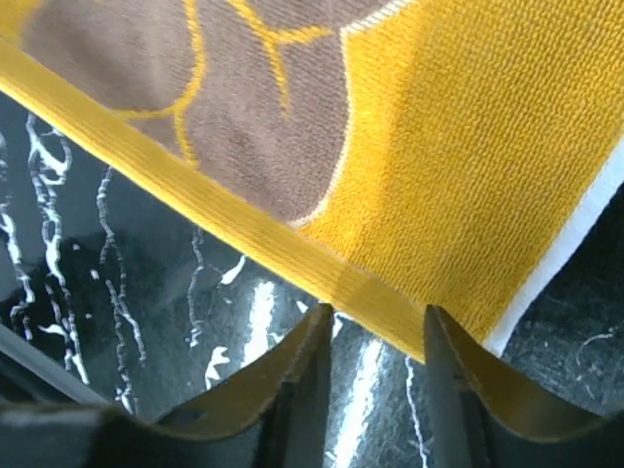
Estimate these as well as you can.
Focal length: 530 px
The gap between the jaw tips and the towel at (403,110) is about 6 cm.
